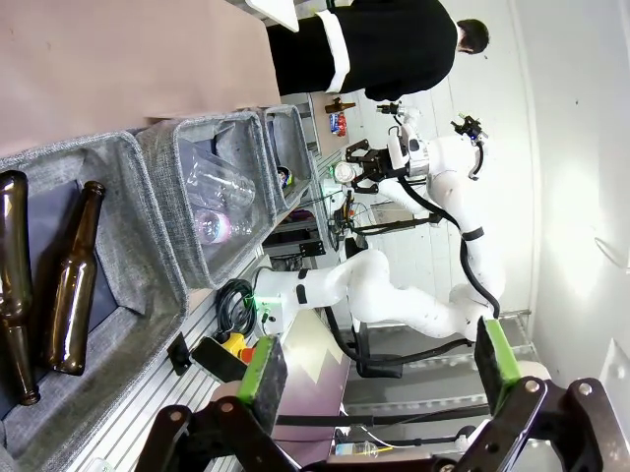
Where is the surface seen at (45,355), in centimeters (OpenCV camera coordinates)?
(-24.0, 10.2, 24.1)

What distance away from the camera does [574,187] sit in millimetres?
2465

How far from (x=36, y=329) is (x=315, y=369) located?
1.02m

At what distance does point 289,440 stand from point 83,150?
0.90 metres

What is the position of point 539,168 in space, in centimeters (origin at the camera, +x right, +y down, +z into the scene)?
(221.5, -71.8, 297.9)

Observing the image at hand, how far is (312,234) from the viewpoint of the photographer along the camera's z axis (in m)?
2.25

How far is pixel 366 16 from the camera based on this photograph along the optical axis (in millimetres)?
1083

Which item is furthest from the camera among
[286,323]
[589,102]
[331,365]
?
[589,102]

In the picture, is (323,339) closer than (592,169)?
Yes

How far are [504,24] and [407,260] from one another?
2662 mm

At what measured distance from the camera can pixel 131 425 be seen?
50.4 centimetres

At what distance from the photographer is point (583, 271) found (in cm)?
246.1

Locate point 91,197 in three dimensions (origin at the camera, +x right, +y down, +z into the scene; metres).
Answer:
(-0.230, -0.046, 0.316)

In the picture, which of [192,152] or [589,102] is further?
[589,102]

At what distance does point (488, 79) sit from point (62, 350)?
11.790 ft

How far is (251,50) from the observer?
85.0 cm

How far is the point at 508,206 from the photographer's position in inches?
125.60

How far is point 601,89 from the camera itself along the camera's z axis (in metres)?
1.82

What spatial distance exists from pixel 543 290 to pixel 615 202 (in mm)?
1491

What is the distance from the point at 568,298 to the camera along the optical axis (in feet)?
8.91

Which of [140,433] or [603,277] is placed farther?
[603,277]

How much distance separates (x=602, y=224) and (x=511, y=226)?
1.15 m

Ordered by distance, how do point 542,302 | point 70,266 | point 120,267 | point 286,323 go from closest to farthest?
point 70,266 → point 120,267 → point 286,323 → point 542,302
